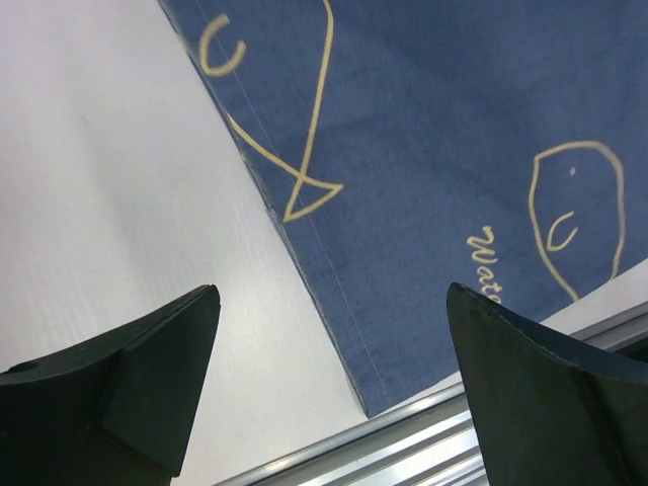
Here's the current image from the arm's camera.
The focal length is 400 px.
Are the camera and the spot at <266, 424> more than 0.7m apart? Yes or no? Answer: No.
Given the spot at <497, 399> and the spot at <554, 216>, return the one closer to the camera. Answer in a sentence. Answer: The closer one is the spot at <497, 399>.
What's the distance to the spot at <492, 341> from the camera position? Answer in a sentence. Answer: I'd estimate 0.106m.
am i right that the spot at <292, 227> is further from camera than the spot at <216, 318>
Yes or no? Answer: Yes.
Length of the straight line joining the spot at <453, 366> and the spot at <216, 318>? Tell me briefly. Answer: roughly 0.253m
camera to the spot at <453, 366> distance pls
Tell me briefly. Answer: Roughly 0.337m from the viewpoint.
